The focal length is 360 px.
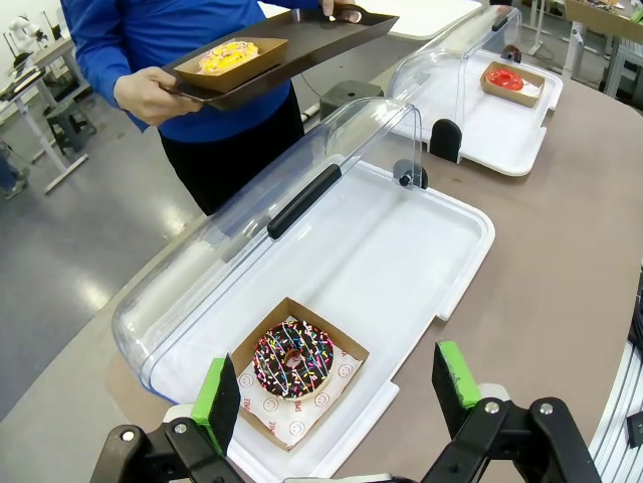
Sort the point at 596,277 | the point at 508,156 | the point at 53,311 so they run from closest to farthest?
the point at 596,277 → the point at 508,156 → the point at 53,311

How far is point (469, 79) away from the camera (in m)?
0.753

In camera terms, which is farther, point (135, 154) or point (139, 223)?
point (135, 154)

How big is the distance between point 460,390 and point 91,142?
3513 millimetres

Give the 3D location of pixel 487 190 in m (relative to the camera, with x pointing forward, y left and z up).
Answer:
(0.550, -0.274, 0.092)

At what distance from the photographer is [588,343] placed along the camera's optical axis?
37.6 cm

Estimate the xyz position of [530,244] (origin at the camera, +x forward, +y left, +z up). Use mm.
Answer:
(479, -312, 4)

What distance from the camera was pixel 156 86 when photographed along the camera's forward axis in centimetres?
42.7

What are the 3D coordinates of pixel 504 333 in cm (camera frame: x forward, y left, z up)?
(41.0, -23.2, -10.9)

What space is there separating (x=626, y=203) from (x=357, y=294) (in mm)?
527

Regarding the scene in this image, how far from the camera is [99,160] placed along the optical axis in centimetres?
251.3

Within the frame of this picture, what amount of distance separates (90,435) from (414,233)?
62.23 inches

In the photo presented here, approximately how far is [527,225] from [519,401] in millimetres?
271

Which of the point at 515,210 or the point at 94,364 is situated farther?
the point at 94,364

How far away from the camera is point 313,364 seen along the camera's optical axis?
0.382 metres

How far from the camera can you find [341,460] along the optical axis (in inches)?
13.15

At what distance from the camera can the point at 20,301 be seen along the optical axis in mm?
1755

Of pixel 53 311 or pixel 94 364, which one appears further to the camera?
pixel 53 311

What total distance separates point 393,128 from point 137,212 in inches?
80.05

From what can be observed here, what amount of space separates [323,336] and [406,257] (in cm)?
17.0

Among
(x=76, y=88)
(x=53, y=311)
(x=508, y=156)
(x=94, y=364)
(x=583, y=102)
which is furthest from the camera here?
(x=76, y=88)

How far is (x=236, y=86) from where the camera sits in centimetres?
44.3

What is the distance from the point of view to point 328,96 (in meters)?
1.704
